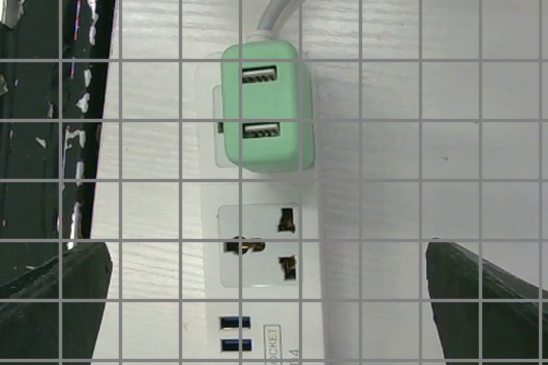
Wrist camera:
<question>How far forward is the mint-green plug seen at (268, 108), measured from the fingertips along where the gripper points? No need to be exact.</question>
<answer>approximately 2 inches</answer>
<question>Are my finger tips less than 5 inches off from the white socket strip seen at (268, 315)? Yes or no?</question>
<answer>yes</answer>
